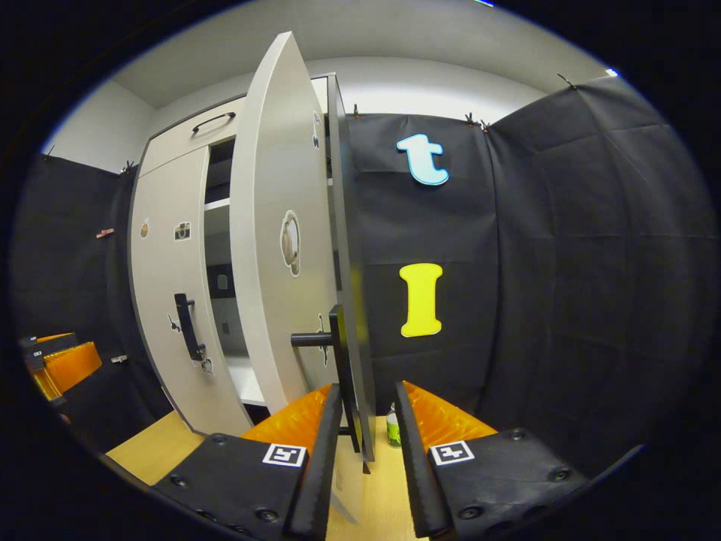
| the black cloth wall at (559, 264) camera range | 627 mm |
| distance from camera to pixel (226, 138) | 341 mm |
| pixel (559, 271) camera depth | 628 mm |
